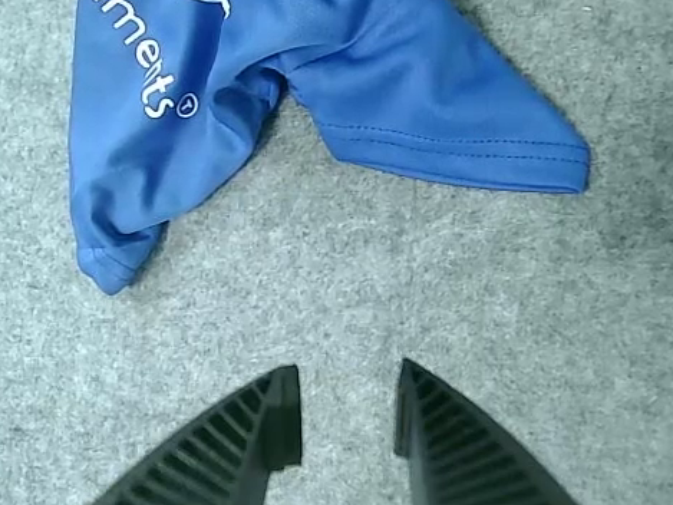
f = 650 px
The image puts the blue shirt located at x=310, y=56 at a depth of ten inches.
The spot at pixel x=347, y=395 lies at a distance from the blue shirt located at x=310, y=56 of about six inches.
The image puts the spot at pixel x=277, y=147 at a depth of twelve inches.
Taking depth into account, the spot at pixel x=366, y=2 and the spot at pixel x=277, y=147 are three inches apart.
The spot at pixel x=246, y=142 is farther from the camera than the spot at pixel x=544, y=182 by two inches.
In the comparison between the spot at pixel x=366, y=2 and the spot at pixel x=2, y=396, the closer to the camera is the spot at pixel x=366, y=2.
